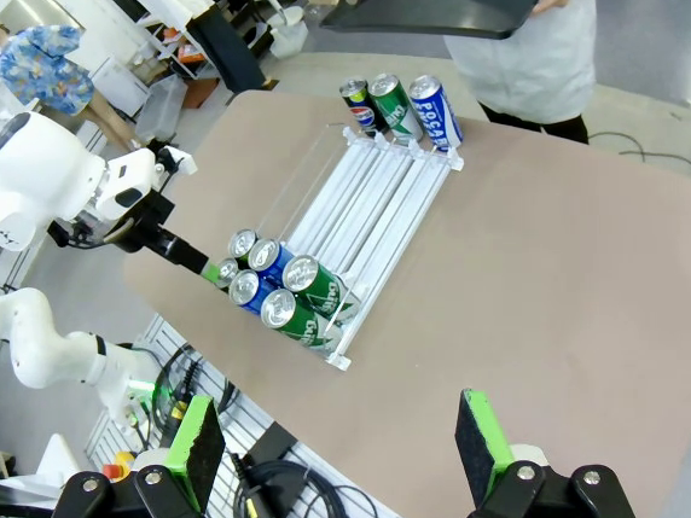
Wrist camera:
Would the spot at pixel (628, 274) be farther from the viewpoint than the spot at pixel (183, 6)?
nope
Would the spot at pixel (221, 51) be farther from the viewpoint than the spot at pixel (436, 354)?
yep
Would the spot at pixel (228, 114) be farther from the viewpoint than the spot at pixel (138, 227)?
yep
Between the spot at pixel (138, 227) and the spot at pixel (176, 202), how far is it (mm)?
Roughly 576 mm in a straight line.
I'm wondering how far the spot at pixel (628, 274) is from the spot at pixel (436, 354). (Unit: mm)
It's about 281 mm.
